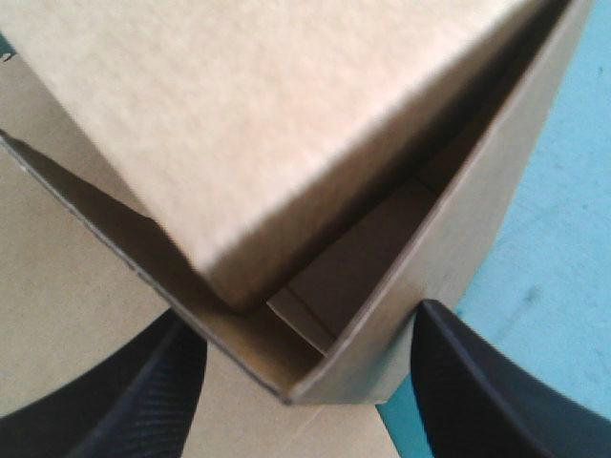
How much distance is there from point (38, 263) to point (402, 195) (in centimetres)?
22.9

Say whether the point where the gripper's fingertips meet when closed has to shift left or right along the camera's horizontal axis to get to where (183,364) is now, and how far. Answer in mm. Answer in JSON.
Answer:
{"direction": "left", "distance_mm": 27}

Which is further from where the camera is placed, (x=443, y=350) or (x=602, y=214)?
(x=602, y=214)

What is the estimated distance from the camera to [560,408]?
0.073 metres

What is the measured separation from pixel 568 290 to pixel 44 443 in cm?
25.6

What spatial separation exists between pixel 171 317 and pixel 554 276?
0.725 ft

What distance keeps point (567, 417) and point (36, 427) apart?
0.249 ft

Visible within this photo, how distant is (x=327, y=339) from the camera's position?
259mm

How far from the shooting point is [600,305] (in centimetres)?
24.5

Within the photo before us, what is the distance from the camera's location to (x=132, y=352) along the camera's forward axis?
0.293 feet

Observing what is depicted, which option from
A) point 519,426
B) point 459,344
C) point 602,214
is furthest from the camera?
point 602,214

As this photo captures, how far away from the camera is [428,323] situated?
0.108 metres

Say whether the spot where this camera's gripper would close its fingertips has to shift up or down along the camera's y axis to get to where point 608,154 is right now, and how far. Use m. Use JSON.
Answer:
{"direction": "up", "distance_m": 0.062}

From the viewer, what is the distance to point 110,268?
292 millimetres

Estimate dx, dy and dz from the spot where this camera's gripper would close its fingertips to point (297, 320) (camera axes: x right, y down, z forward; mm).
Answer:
(-5, 31, 141)

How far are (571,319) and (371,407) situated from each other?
0.113 metres

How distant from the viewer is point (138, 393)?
77 mm

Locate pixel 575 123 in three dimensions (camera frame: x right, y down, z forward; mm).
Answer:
(158, -49, 278)

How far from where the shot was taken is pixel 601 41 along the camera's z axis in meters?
0.292

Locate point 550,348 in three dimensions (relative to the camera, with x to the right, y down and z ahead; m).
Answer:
(0.125, 0.072, 0.243)

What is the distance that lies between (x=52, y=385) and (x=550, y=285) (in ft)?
0.920

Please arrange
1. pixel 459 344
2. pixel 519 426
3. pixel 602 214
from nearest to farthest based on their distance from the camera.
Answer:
1. pixel 519 426
2. pixel 459 344
3. pixel 602 214

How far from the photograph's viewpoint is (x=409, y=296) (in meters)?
0.109

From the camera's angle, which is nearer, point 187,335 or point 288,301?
point 187,335

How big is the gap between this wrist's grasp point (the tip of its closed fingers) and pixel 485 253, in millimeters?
149

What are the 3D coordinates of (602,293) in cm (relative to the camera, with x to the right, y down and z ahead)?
(15.5, 4.5, 24.7)

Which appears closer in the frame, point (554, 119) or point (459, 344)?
point (459, 344)
